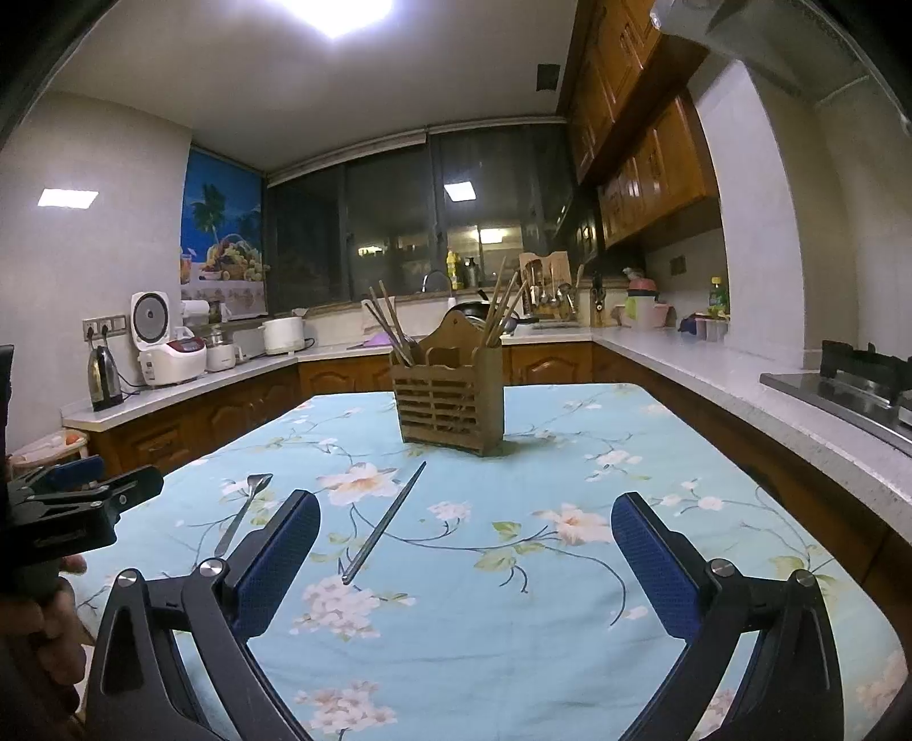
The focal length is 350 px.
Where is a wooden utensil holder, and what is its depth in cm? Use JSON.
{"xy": [448, 399], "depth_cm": 45.5}
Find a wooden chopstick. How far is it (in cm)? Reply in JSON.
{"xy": [489, 346], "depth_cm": 45.7}
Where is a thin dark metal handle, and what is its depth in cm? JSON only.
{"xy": [362, 554], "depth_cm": 25.9}
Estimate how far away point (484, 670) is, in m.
0.147
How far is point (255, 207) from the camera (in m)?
2.044
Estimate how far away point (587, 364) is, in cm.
144.8
